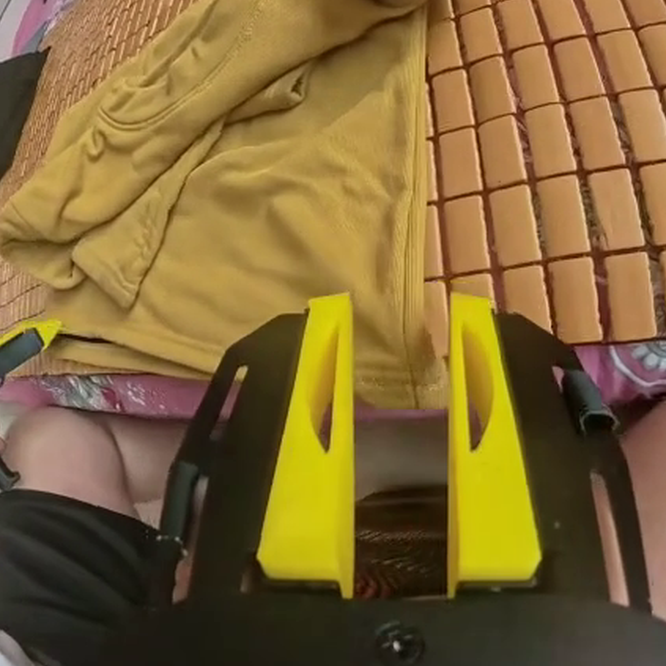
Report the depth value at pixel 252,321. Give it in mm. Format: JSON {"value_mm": 235}
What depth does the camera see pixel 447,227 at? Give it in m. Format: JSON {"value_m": 0.185}
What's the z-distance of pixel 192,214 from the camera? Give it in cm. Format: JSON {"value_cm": 27.2}
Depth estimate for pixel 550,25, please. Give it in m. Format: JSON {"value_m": 0.158}
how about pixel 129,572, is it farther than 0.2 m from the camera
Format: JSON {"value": true}
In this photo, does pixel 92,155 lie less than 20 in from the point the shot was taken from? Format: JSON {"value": true}
